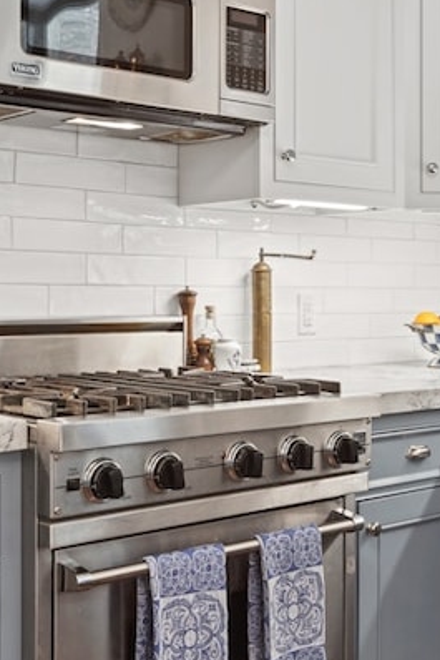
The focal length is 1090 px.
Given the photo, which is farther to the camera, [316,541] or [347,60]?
[347,60]

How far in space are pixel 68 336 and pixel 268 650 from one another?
904 millimetres

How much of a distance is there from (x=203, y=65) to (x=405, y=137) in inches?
29.9

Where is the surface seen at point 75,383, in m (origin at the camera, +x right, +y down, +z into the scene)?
(-0.31, 0.11, 2.38)

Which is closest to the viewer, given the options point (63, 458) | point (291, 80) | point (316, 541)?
point (63, 458)

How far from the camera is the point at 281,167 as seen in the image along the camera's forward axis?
2697 mm

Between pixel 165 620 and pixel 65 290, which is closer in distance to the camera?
pixel 165 620

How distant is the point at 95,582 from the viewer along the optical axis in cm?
196

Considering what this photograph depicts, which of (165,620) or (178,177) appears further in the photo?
(178,177)

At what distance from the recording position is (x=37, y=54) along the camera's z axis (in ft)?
7.25

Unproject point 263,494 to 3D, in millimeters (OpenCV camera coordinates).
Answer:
(89, 333, 2244)

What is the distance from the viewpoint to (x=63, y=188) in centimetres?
269

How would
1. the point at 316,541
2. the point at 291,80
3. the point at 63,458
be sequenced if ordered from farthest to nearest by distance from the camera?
the point at 291,80 > the point at 316,541 > the point at 63,458

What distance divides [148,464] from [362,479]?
606 millimetres

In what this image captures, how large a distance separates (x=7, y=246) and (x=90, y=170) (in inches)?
12.1

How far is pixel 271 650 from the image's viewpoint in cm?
220

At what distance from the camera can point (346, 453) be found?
238 centimetres

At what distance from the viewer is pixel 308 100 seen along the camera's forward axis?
276cm

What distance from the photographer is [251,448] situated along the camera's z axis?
2182mm

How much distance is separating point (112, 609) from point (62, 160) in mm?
1142

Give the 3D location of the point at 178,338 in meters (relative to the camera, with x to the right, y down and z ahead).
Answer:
(-0.11, 0.02, 2.88)

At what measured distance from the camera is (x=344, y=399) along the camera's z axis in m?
2.38

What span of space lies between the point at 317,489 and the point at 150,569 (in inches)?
18.7
